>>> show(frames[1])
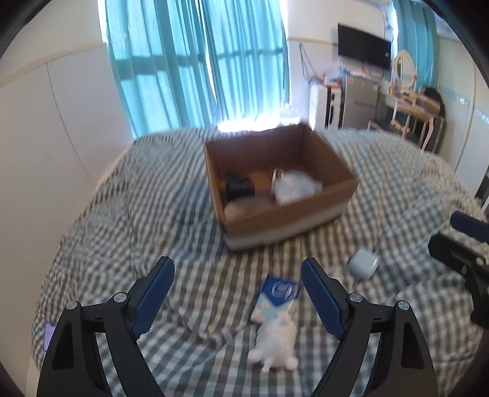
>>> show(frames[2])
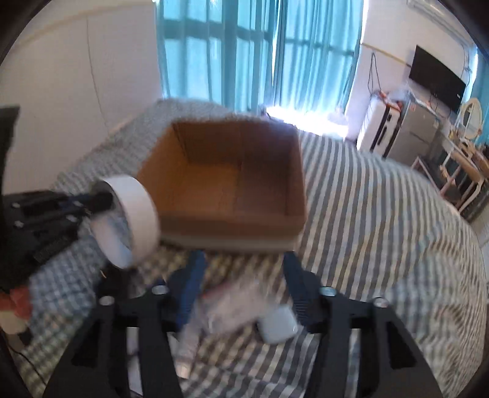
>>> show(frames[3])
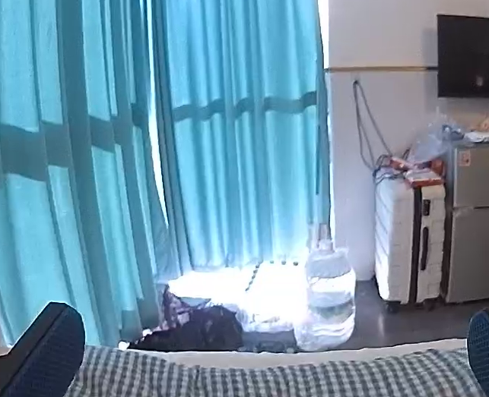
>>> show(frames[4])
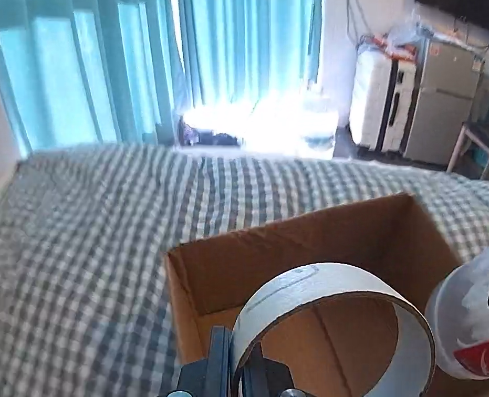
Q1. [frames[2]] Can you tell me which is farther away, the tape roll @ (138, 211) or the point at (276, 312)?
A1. the point at (276, 312)

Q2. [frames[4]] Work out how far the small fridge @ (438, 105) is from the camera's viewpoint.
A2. about 1.622 metres

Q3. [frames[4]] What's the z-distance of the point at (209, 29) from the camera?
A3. about 1.986 metres

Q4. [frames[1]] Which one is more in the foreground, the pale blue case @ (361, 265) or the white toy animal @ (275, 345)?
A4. the white toy animal

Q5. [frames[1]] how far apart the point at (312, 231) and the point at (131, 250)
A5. about 0.349 metres

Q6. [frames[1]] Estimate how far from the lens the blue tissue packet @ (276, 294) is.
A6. about 0.233 metres

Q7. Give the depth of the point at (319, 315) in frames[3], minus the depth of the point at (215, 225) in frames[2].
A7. 1.751 metres

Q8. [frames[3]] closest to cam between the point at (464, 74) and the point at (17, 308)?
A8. the point at (17, 308)

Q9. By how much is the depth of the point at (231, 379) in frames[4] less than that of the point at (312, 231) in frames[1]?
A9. 0.228 metres

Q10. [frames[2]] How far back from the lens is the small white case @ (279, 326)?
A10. about 0.199 metres

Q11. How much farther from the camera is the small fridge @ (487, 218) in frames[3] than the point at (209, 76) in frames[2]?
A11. 0.994 metres

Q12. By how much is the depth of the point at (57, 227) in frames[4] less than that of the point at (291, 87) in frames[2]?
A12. 1.535 metres

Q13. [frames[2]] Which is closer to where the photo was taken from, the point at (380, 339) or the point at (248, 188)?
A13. the point at (380, 339)

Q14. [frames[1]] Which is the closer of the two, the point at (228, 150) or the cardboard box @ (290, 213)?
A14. the cardboard box @ (290, 213)

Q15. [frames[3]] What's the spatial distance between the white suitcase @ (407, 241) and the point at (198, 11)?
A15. about 1.596 metres

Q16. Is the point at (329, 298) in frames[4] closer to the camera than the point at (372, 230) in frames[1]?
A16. yes

